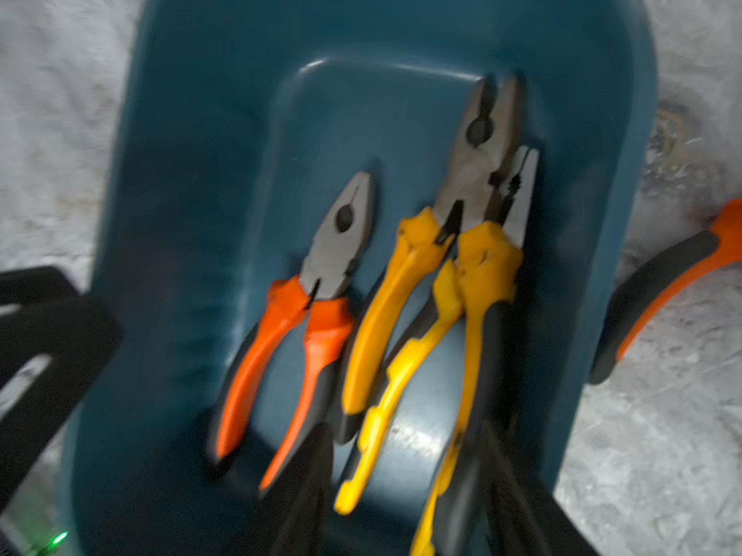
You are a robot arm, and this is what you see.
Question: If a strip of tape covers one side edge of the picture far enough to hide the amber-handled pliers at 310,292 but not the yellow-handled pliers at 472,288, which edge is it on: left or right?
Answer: Left.

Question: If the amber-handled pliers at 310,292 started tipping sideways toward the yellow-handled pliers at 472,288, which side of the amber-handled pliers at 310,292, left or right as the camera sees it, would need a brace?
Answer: Right.

